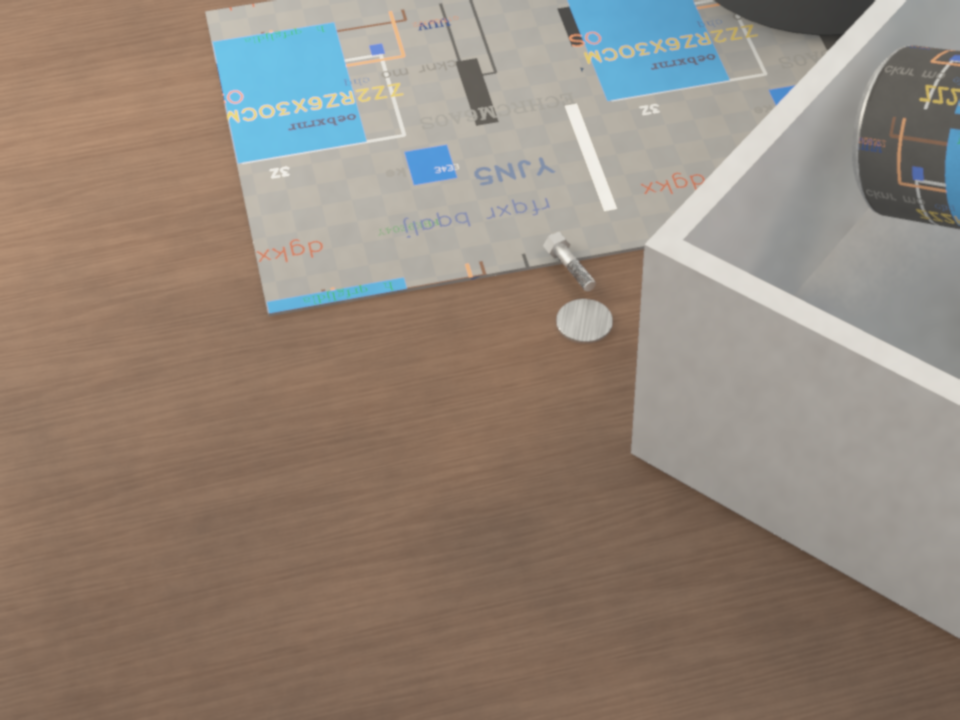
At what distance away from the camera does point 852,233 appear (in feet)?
2.774

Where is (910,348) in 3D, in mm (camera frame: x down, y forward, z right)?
(-5, 803, 177)

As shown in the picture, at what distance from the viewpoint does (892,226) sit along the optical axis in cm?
84.8

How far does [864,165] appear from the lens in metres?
0.729

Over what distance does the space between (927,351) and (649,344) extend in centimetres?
14.7

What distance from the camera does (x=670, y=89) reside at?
0.912m

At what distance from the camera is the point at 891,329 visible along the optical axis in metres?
0.809

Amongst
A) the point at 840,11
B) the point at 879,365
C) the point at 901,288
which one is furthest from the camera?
the point at 840,11

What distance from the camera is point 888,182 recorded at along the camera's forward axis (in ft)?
2.384

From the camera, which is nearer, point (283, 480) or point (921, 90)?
point (921, 90)

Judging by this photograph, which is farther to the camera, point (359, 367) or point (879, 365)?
point (359, 367)

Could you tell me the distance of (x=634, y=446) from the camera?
0.770 metres

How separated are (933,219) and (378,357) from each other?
0.233 meters

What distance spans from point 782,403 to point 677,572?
3.43 inches

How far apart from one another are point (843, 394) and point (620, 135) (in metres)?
0.260

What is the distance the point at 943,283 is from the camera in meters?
0.826

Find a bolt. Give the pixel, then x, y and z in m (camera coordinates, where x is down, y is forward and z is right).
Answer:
(568, 259), at (-0.043, 0.833, 0.038)

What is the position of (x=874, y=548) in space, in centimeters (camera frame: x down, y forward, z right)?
(6.9, 71.3, 14.4)
